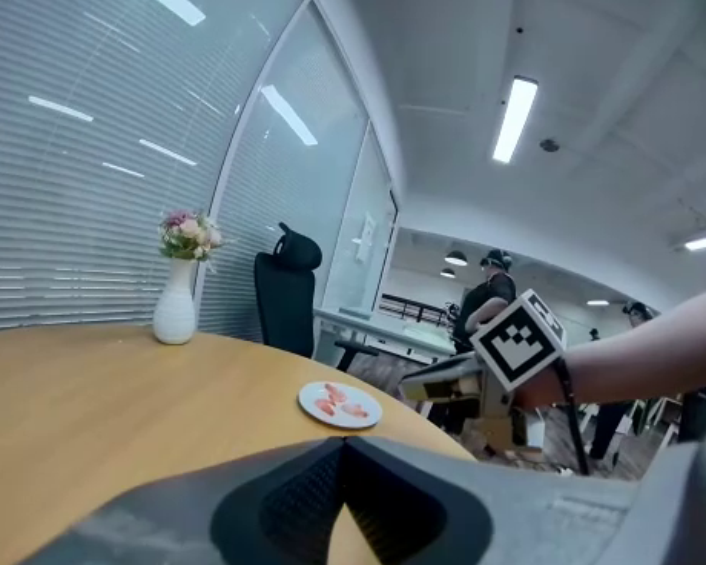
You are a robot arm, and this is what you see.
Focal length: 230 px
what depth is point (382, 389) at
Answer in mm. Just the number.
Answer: 2248
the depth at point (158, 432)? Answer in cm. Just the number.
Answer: 19
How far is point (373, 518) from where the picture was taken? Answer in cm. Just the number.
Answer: 7
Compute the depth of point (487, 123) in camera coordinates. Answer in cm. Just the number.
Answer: 257
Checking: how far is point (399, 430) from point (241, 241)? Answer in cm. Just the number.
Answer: 90
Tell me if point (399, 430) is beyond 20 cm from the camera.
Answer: yes
